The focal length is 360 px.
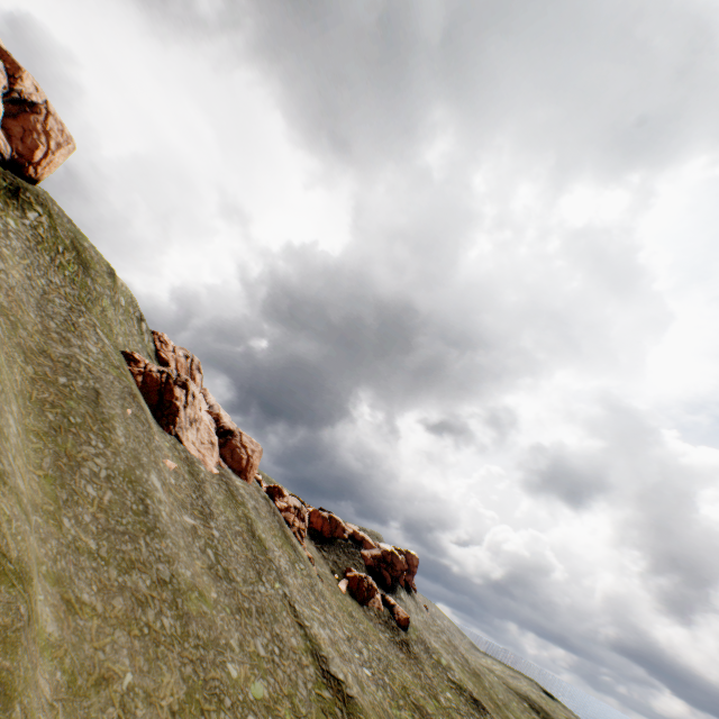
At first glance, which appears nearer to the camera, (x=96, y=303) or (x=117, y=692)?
(x=117, y=692)

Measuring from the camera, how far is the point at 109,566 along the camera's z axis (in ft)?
66.8

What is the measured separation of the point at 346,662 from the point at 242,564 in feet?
50.5

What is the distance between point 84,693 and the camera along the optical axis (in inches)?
572

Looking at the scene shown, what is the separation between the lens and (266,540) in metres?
42.4

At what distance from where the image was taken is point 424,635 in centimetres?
6262

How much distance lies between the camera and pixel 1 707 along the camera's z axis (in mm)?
10250

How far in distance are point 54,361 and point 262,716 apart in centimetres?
2971

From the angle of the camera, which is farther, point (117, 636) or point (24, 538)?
point (117, 636)

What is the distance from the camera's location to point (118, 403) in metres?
33.2

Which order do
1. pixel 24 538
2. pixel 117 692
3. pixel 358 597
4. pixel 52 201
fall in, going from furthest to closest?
pixel 358 597, pixel 52 201, pixel 117 692, pixel 24 538

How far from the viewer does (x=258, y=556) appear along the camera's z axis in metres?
37.8

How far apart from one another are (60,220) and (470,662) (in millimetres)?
102647

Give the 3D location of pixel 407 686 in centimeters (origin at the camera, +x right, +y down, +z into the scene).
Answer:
(601, 4125, 4528)

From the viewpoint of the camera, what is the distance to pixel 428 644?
61.3 m

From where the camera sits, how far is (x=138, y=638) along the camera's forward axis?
19.0 metres

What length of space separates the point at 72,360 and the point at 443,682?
215 ft

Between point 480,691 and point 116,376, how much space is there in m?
76.4

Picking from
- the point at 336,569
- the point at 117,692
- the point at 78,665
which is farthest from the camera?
the point at 336,569

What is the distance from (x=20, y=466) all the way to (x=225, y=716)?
703 inches

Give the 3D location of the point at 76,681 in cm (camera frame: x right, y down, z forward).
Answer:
(-1130, 1287, 1438)

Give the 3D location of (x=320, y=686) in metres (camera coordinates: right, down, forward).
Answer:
(-3.21, 27.14, 29.80)

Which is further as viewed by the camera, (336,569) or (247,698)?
(336,569)
